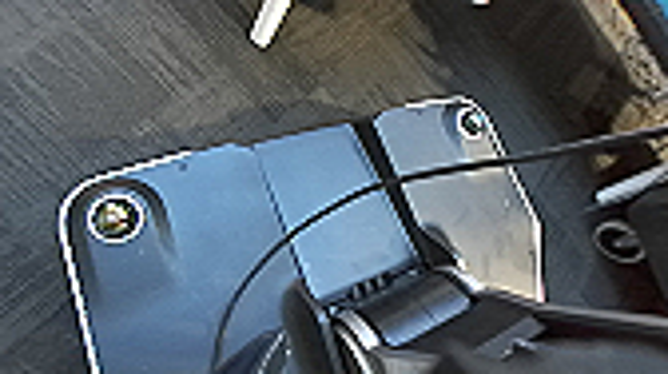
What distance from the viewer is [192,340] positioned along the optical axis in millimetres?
404

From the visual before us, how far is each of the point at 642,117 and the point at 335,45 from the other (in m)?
1.30

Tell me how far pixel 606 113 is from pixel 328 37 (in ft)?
3.59

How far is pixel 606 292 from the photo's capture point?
112.9 cm

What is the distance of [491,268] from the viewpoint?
54.7 centimetres

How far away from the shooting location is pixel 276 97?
2.562 feet

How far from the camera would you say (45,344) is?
0.56 metres

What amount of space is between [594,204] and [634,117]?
1.538 ft

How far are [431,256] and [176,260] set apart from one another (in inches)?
13.67

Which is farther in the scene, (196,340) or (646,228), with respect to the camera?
(646,228)

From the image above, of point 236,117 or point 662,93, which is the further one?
point 662,93

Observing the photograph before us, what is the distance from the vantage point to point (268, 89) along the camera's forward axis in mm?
776

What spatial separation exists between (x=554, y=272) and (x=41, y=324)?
4.009 feet

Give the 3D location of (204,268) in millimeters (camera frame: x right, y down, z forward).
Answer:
(-147, 85, 421)

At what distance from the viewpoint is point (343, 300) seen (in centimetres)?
47.4

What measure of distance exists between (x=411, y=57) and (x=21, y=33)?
0.83 m

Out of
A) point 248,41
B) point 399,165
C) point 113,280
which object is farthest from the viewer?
point 248,41

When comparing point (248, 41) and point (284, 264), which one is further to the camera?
point (248, 41)

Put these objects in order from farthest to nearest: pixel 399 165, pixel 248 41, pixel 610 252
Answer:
pixel 610 252, pixel 248 41, pixel 399 165

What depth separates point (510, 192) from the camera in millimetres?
607

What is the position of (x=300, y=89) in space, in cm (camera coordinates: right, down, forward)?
(-6.6, -24.3, 80.7)

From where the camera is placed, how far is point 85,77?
637mm

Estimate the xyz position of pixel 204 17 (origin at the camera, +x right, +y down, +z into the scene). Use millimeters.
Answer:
(-260, -374, 743)
